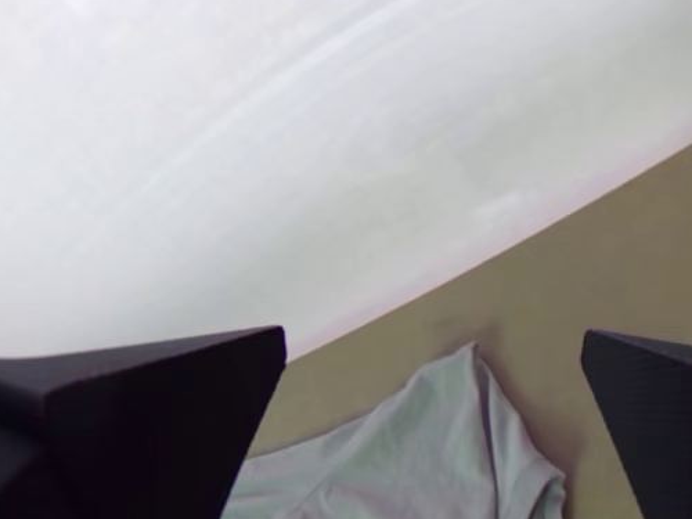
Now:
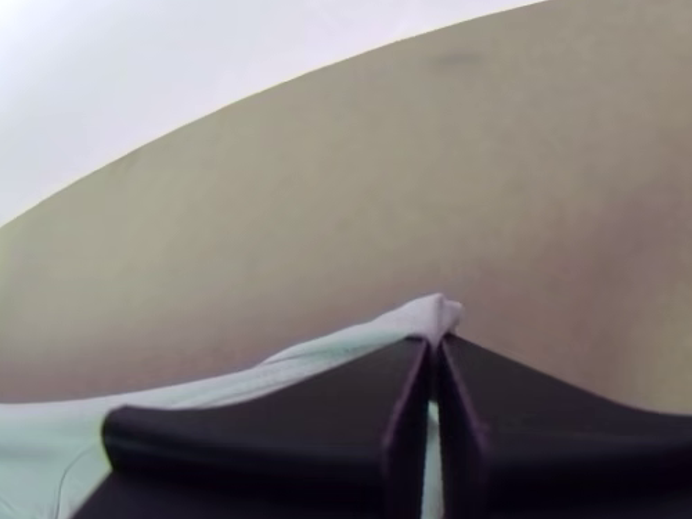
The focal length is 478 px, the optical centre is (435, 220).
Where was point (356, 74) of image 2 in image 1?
[380, 338]
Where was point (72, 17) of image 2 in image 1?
[135, 317]
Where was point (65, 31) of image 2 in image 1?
[131, 326]
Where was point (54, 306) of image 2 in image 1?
out of view
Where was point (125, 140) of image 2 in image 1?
hidden
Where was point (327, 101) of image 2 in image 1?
[366, 364]
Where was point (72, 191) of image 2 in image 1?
hidden
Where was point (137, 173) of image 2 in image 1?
hidden
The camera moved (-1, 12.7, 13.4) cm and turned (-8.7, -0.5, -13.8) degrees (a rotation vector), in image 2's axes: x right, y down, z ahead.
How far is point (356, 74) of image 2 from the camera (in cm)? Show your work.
In image 1: (380, 338)
Lens distortion: too large to triangulate
Depth ≈ 30.5 cm
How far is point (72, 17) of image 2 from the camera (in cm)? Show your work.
In image 1: (135, 317)
Lens distortion: too large to triangulate
Depth ≈ 27.5 cm
